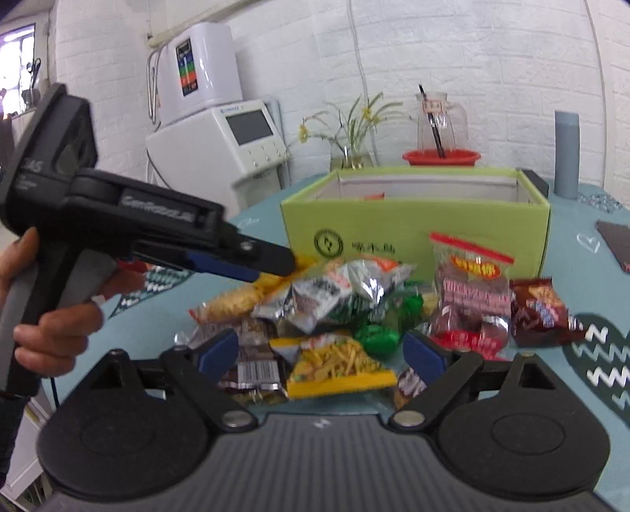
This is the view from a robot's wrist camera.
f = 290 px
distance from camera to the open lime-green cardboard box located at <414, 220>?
26.5 centimeters.
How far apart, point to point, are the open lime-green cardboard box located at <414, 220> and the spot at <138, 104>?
114.3 centimeters.
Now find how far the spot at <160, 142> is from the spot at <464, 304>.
99.6 centimeters.
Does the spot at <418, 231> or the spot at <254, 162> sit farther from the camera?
The spot at <254, 162>.
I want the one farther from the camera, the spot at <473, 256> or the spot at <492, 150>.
The spot at <492, 150>.
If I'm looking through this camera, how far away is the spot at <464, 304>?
18.5 centimeters.
